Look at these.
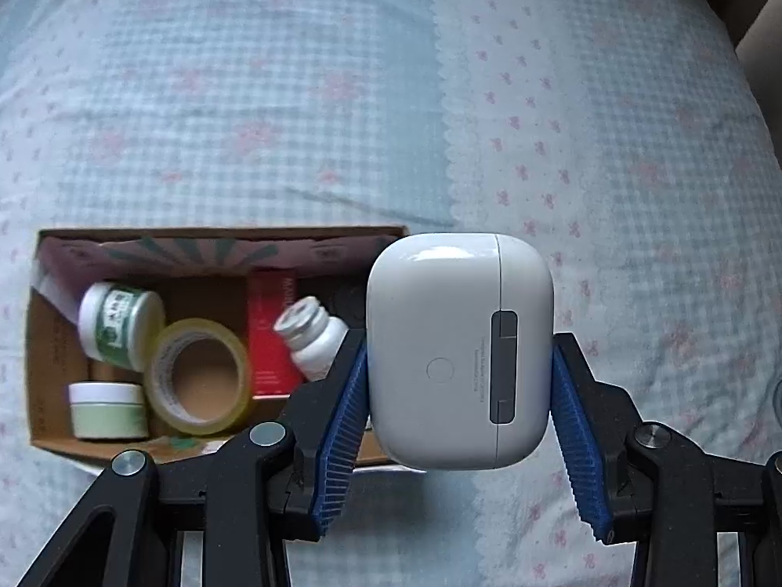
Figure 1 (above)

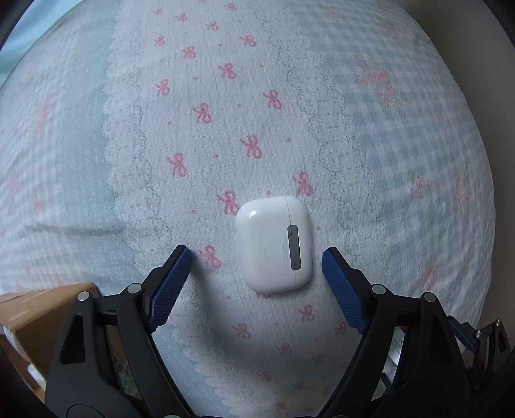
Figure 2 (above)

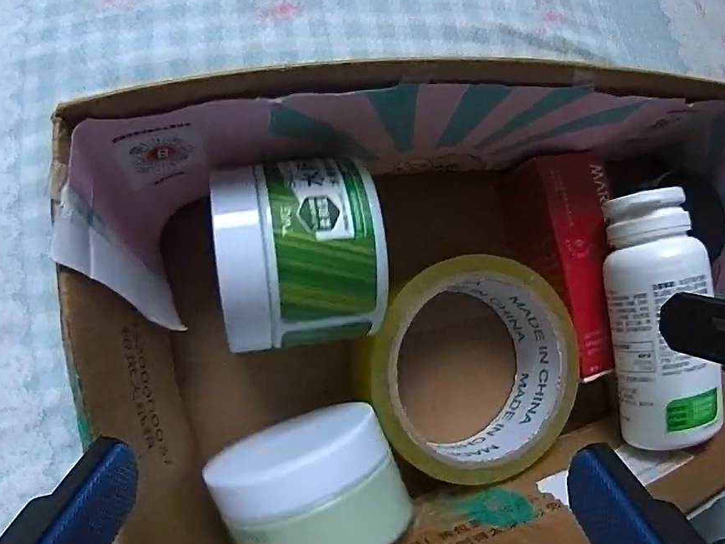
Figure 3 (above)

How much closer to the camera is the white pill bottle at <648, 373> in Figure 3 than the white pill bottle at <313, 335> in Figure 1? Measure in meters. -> 0.143 m.
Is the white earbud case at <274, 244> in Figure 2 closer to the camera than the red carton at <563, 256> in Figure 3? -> Yes.
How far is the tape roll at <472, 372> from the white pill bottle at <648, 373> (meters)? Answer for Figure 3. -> 0.084 m.
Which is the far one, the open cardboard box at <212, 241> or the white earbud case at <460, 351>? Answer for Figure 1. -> The open cardboard box.
